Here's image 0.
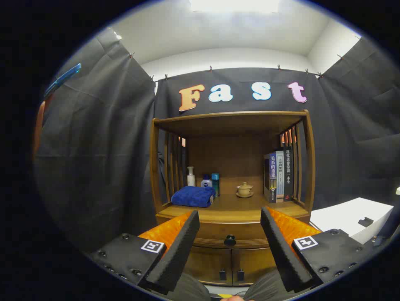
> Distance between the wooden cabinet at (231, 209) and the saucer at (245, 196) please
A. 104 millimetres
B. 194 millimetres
B
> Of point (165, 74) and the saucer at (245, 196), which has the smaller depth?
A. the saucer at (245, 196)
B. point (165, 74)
A
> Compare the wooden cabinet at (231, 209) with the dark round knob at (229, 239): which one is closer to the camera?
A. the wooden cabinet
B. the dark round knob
B
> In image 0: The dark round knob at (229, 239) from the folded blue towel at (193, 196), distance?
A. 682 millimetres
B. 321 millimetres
B
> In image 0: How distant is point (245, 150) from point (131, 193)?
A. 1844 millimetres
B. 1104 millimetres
B
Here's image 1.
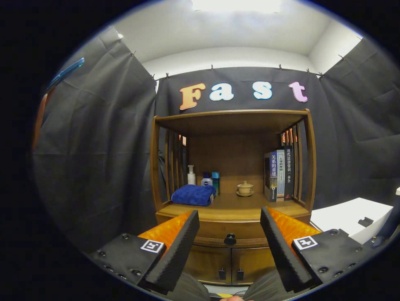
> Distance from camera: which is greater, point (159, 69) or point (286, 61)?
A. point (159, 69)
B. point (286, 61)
A
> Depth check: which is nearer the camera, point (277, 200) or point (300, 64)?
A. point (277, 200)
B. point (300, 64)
A
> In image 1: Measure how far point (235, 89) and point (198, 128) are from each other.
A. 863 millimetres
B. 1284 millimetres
B
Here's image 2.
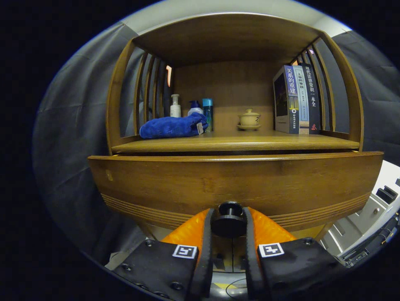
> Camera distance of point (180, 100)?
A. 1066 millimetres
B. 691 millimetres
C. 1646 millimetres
B
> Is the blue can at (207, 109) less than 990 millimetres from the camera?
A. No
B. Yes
B
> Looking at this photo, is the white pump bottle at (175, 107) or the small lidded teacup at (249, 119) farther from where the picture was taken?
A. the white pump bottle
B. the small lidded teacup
A
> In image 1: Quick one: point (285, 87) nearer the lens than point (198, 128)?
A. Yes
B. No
B
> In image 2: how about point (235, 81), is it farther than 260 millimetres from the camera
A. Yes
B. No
A
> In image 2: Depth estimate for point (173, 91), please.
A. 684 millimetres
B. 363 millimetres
A
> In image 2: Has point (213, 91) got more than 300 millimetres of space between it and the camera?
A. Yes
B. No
A
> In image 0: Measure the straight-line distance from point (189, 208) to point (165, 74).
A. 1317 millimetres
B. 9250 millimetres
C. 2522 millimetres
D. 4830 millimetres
C
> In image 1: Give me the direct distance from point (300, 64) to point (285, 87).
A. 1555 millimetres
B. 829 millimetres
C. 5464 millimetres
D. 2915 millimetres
B
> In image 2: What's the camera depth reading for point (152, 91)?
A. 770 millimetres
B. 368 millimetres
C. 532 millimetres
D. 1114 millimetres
C
